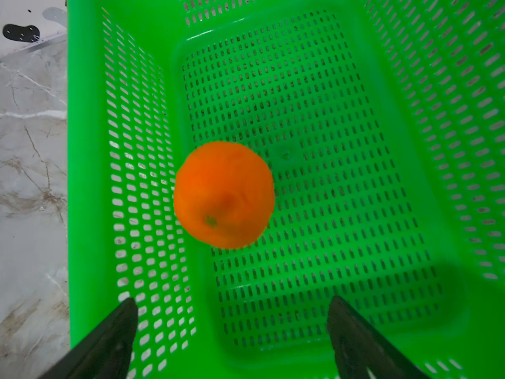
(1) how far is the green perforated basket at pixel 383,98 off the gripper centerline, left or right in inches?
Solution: Right by 5.2 in
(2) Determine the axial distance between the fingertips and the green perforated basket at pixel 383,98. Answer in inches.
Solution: 5.6 in
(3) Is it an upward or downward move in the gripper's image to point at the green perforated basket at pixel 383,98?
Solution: Up
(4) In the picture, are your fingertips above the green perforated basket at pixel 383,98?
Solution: No
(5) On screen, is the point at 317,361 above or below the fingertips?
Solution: Below
